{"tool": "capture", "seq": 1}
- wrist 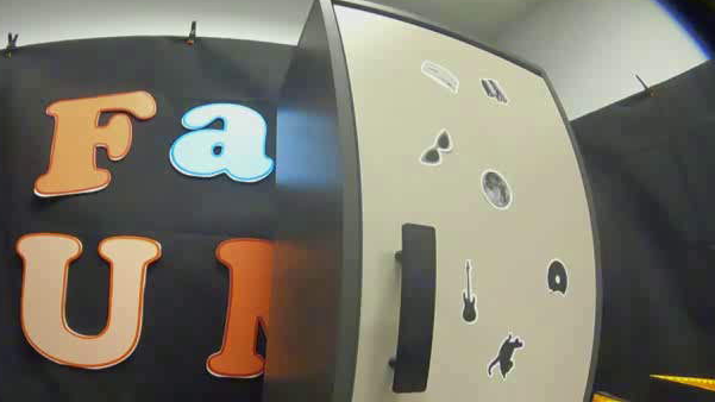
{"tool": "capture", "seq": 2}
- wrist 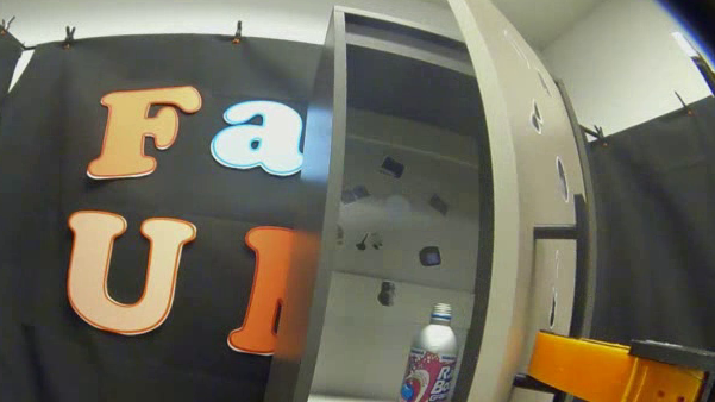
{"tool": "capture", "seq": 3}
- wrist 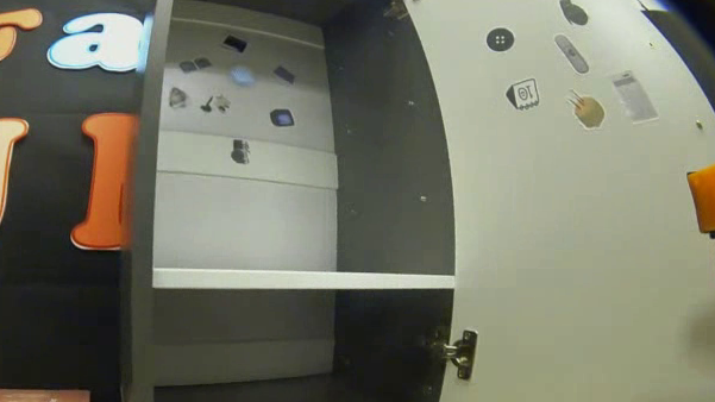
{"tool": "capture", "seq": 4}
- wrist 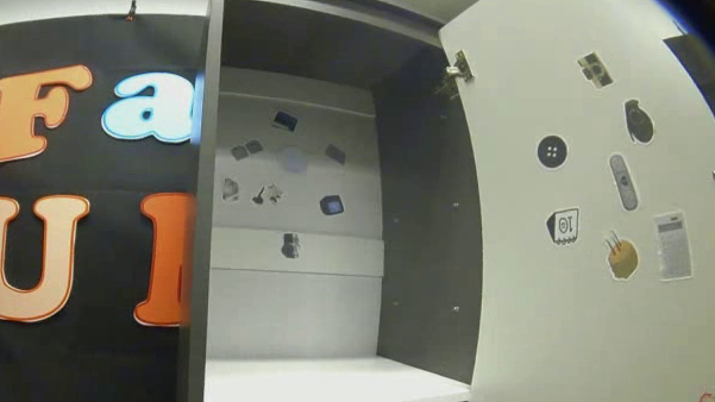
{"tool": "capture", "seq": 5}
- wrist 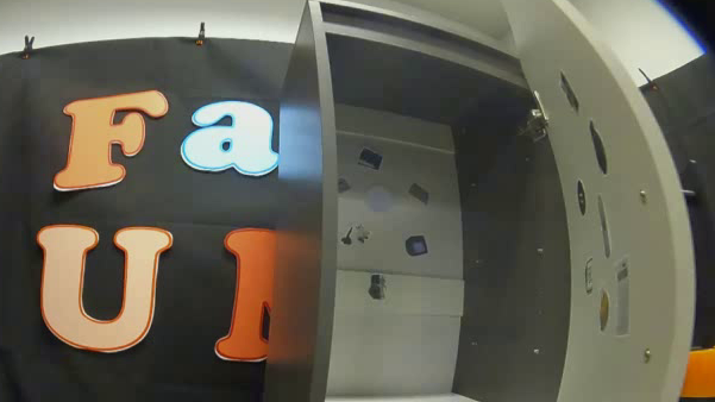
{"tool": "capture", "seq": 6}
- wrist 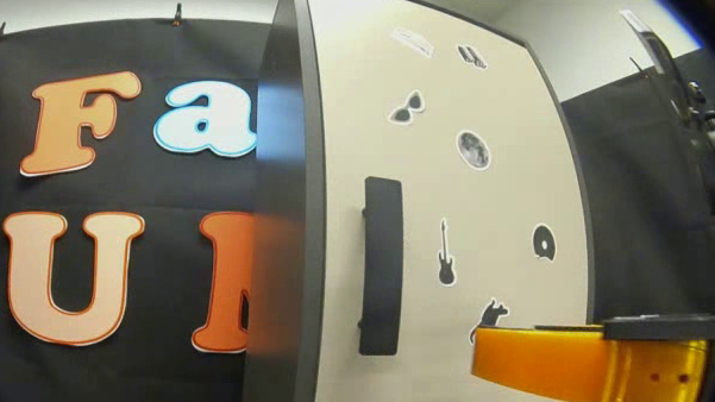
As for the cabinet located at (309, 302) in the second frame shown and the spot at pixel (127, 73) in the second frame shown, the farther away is the spot at pixel (127, 73) in the second frame shown.
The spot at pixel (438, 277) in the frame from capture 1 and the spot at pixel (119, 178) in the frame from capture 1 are 66.6 centimetres apart.
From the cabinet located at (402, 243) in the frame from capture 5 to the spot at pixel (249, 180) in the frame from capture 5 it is 36.1 centimetres.
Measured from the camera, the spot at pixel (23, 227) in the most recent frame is 53.3 centimetres away.
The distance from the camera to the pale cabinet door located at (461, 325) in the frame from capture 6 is 32.0 centimetres.
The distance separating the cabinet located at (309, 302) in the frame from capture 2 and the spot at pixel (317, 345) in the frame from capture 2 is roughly 5.1 centimetres.
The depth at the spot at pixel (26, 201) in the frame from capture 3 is 47.5 centimetres.
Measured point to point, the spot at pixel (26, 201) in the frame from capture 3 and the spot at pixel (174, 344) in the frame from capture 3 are 40.1 centimetres apart.
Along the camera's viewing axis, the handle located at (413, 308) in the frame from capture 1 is 27.5 centimetres out.
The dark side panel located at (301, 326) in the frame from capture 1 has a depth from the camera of 38.7 centimetres.
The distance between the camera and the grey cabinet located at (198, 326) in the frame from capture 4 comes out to 27.7 centimetres.
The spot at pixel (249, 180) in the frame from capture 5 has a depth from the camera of 80.5 centimetres.
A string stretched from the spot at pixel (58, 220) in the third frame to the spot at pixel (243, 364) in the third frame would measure 42.8 centimetres.
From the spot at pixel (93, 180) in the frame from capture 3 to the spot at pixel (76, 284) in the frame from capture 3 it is 21.9 centimetres.
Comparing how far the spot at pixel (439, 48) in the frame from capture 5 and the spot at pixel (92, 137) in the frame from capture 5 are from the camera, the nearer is the spot at pixel (439, 48) in the frame from capture 5.
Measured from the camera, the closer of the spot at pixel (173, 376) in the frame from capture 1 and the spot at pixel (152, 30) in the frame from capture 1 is the spot at pixel (173, 376) in the frame from capture 1.
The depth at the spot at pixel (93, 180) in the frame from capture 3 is 55.2 centimetres.
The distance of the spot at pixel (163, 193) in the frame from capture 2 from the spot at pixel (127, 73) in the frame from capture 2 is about 45.9 centimetres.
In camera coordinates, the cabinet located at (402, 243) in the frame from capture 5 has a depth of 69.0 centimetres.
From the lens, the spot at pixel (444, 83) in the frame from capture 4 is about 59.7 centimetres away.
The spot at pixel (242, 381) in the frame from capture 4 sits 39.2 centimetres from the camera.
